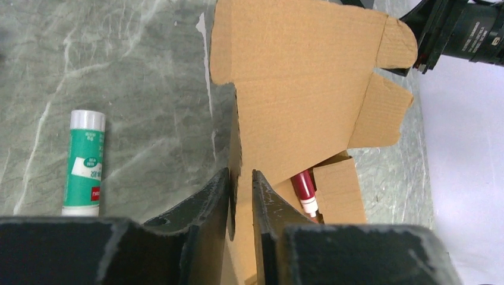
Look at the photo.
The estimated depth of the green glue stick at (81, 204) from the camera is 6.0 in.
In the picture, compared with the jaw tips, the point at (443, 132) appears higher.
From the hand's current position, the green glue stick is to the left.
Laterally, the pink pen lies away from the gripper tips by 2.4 in to the right.
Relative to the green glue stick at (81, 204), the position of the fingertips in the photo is higher.
